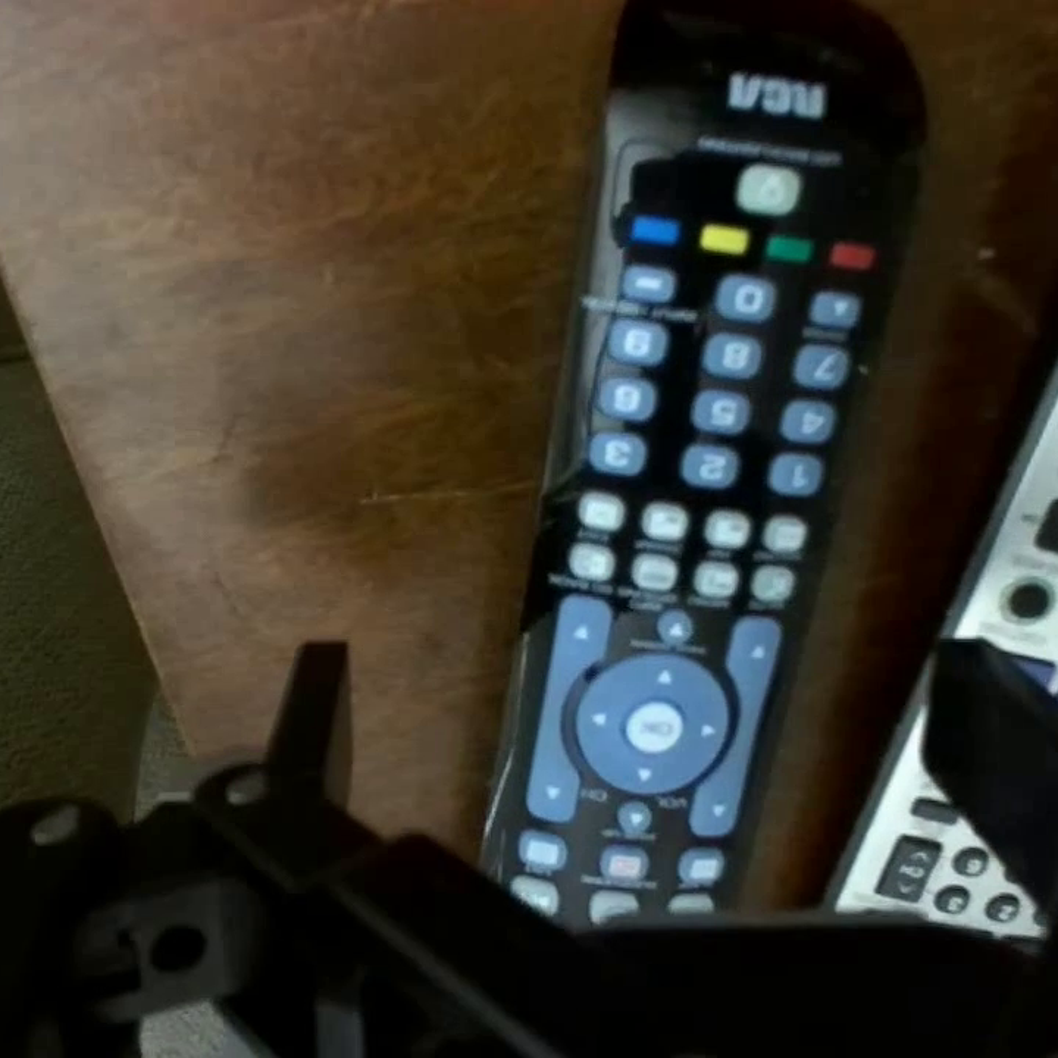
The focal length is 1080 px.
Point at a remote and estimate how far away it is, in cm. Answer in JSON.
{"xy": [764, 112], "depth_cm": 15.3}
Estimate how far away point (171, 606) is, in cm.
20.3
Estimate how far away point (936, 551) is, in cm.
20.6
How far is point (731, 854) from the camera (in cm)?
19.0
